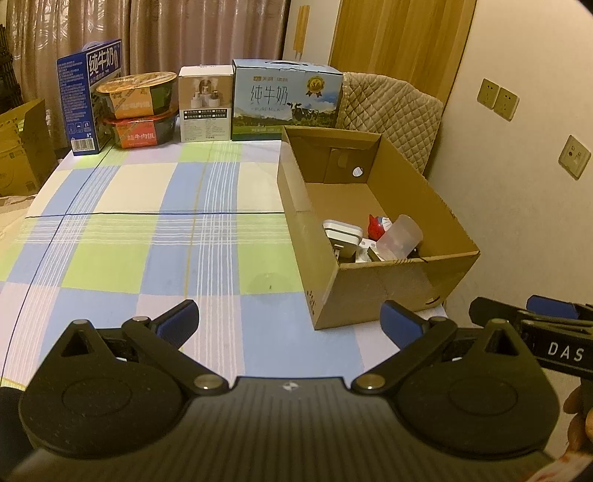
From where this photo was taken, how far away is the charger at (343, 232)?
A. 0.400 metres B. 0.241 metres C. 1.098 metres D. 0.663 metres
A
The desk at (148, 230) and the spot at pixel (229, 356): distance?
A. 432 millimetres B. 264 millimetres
B
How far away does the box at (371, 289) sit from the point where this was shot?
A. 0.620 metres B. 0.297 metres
B
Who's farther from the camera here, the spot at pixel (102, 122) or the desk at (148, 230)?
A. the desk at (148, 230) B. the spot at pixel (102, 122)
B
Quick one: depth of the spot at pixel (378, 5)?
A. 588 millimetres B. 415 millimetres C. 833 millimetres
A
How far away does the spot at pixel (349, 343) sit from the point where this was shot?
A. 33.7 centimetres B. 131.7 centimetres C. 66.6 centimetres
A
